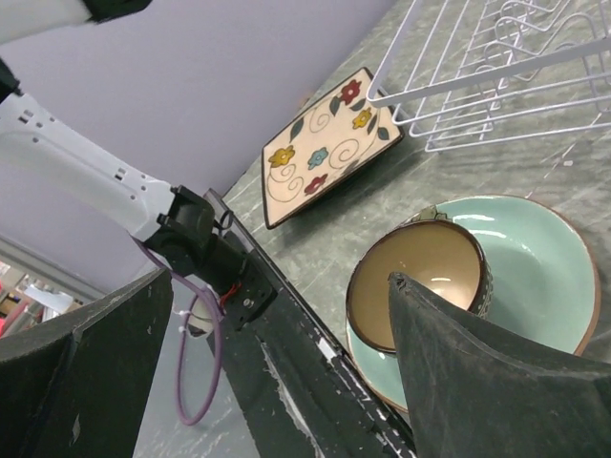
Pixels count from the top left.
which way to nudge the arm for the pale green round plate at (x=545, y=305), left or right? Right
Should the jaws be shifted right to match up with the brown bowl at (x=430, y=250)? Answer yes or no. Yes
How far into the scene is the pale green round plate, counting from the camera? 30.0 centimetres
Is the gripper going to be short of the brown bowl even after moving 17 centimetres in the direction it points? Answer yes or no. No
